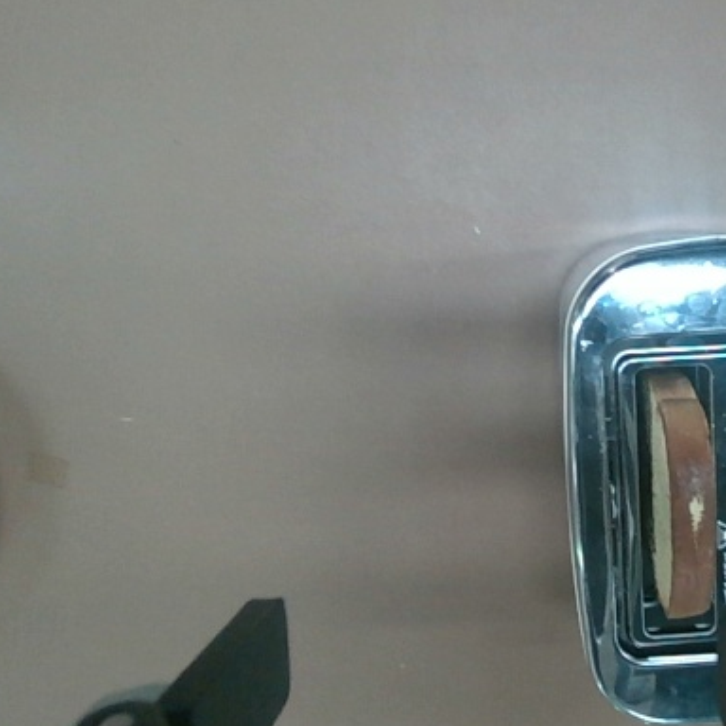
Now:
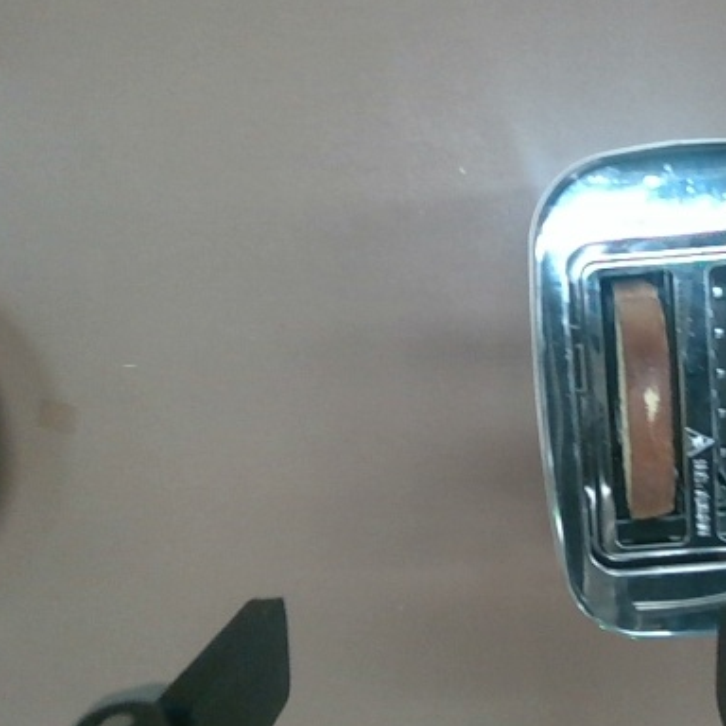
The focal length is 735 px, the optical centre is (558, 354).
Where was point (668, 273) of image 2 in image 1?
[704, 368]
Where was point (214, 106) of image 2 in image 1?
[223, 157]
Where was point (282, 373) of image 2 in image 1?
[287, 429]
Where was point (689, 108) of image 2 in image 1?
[707, 174]
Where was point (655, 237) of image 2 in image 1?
[693, 333]
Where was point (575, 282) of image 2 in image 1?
[610, 375]
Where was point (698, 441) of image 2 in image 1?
out of view
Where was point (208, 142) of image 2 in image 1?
[216, 194]
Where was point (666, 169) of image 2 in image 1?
[707, 266]
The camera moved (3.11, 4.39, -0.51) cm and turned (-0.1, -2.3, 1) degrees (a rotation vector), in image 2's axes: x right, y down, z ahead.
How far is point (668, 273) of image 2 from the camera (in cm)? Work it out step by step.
Same point in image 1: (704, 368)
Lens distortion: small
Corrected for the turn = (704, 368) rotated by (0.1, 2.3, -1) degrees = (735, 364)
Disparity in y = 364 − 273 = 91 px
Pixels from centre = 364 − 354 = 10 px
Depth = (focal length × move down − pixels from centre × move ahead) / disparity = (735 × 4.39 − 10 × (-0.51)) / 91 = (3226.65 − (-5.1)) / 91 = 3231.75 / 91 = 35.5 cm
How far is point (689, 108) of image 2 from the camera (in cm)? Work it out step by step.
Same point in image 1: (707, 174)
Lens distortion: small
Corrected for the turn = (707, 174) rotated by (0.1, 2.3, -1) degrees = (735, 168)
Disparity in y = 168 − 108 = 60 px
Pixels from centre = 168 − 354 = -186 px
Depth = (focal length × move down − pixels from centre × move ahead) / disparity = (735 × 4.39 − (-186) × (-0.51)) / 60 = (3226.65 − 94.86) / 60 = 3131.79 / 60 = 52.2 cm
